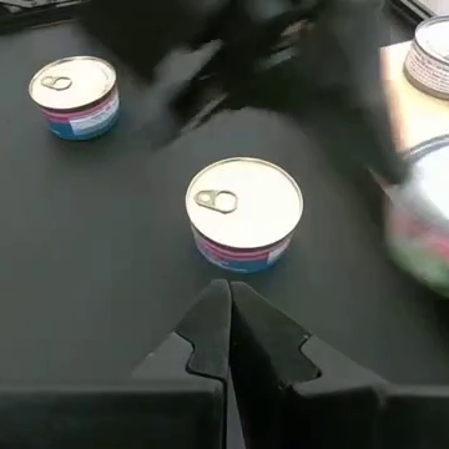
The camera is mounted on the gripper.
Before I do anything, I need to know how wide the short round tin located at (72,86) is.
A) 0.077 meters
B) 0.168 meters
Answer: A)
